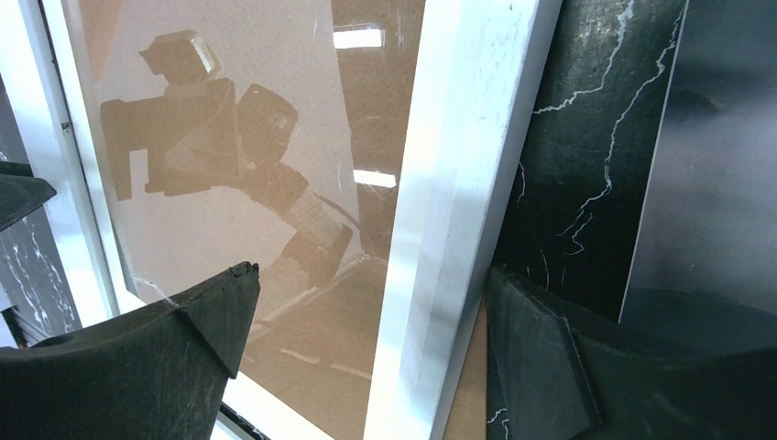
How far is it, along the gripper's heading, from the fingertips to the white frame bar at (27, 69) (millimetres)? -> 181 mm more.
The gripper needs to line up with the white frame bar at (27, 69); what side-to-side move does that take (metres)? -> For the white frame bar at (27, 69): 0.243 m to the left.
